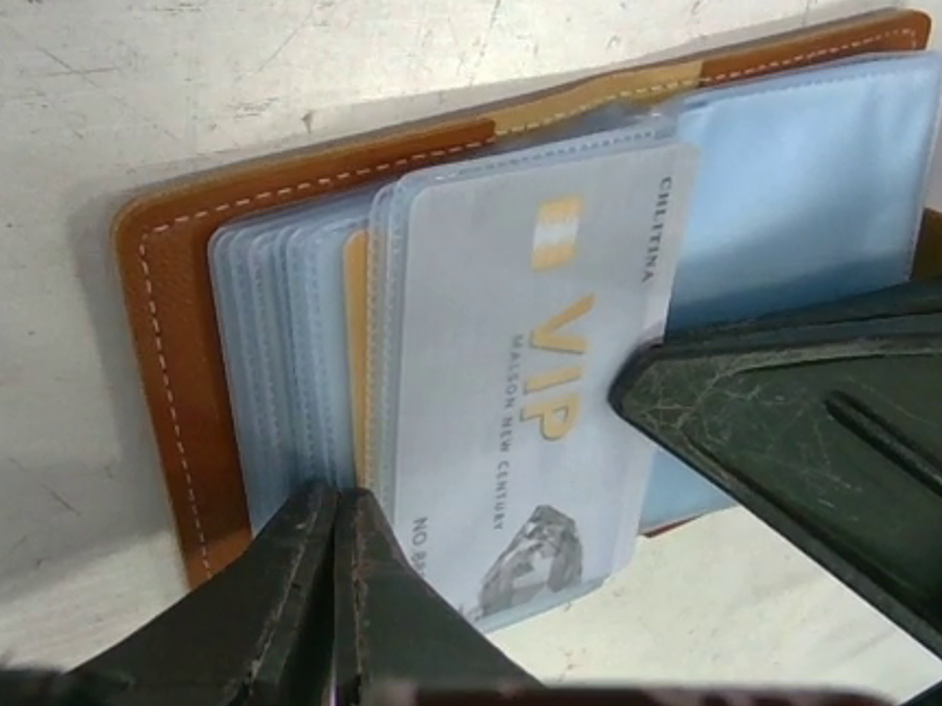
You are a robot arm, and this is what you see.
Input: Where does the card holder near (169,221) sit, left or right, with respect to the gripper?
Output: left
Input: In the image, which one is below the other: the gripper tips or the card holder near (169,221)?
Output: the gripper tips
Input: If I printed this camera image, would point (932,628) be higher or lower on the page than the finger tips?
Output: lower
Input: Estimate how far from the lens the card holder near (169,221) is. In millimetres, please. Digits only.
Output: 124
